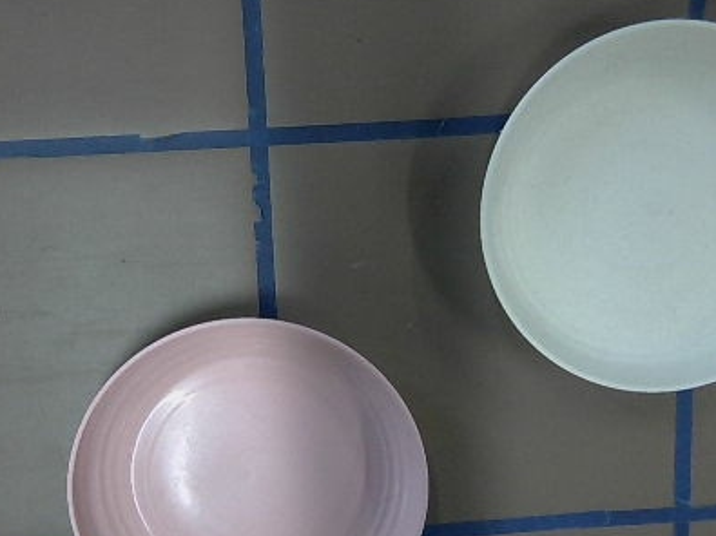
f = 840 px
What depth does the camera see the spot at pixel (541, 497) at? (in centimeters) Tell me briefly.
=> Relative to the camera, the spot at pixel (541, 497) sits at a depth of 51.5cm.
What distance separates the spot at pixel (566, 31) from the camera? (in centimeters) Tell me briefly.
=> The distance from the camera to the spot at pixel (566, 31) is 46.7cm.
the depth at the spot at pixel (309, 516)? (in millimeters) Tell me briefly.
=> From the lens, the spot at pixel (309, 516) is about 501mm away.
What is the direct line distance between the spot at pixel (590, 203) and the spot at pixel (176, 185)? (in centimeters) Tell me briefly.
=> Going straight from the spot at pixel (590, 203) to the spot at pixel (176, 185) covers 23.1cm.
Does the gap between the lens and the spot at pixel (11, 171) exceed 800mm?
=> no
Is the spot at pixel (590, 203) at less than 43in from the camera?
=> yes
